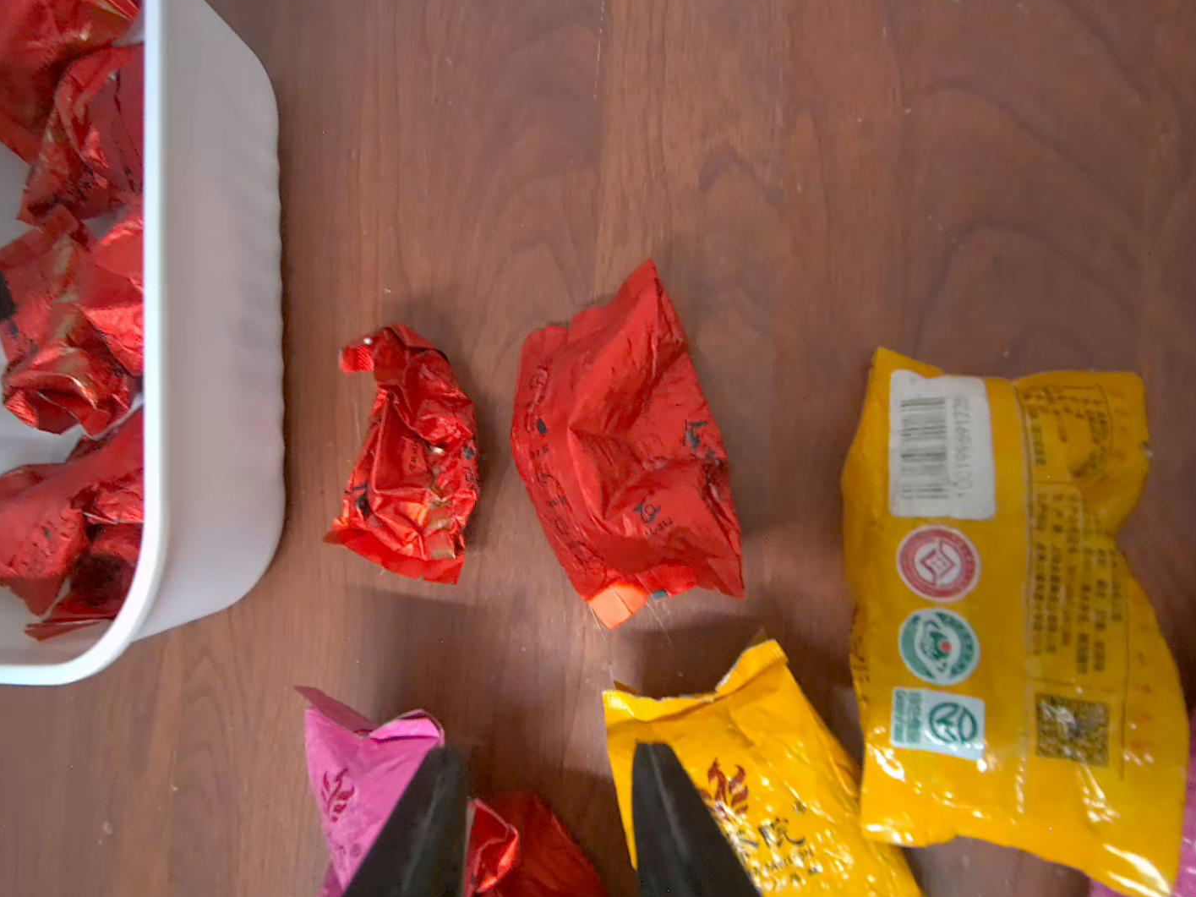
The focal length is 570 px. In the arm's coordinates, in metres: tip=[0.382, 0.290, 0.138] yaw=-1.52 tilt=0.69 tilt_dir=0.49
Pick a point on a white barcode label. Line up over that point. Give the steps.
White barcode label: at (943, 472)
Going straight down, the gripper lands at: (670, 662)
Gap right in the picture: about 0.082 m
Gap up in the picture: about 0.058 m
Picture right, in the arm's axes = (cos(yaw), sin(yaw)) = (cos(-1.52), sin(-1.52)) = (0.051, -0.999)
Picture up, in the arm's axes = (-sin(yaw), cos(yaw)) = (0.999, 0.051)
Move = gap right * picture right + gap up * picture up = 0.082 * (0.051, -0.999) + 0.058 * (0.999, 0.051) = (0.062, -0.079) m
Target = tip + move = (0.382, 0.290) + (0.062, -0.079) = (0.444, 0.211) m
Length of the move = sqrt(0.062^2 + (-0.079)^2) = 0.100 m
Lined up to begin with (within 0.02 m)? 0.100 >= 0.02, so no
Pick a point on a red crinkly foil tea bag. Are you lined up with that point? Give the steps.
Red crinkly foil tea bag: at (616, 436)
Going straight down, the gripper lands at: (670, 662)
Gap right in the picture: about -0.012 m
Gap up in the picture: about 0.074 m
Picture right, in the arm's axes = (cos(yaw), sin(yaw)) = (cos(-1.52), sin(-1.52)) = (0.051, -0.999)
Picture up, in the arm's axes = (-sin(yaw), cos(yaw)) = (0.999, 0.051)
Move = gap right * picture right + gap up * picture up = -0.012 * (0.051, -0.999) + 0.074 * (0.999, 0.051) = (0.073, 0.016) m
Target = tip + move = (0.382, 0.290) + (0.073, 0.016) = (0.455, 0.306) m
Length of the move = sqrt(0.073^2 + 0.016^2) = 0.075 m
Lined up (within 0.02 m)? 0.075 >= 0.02, so no
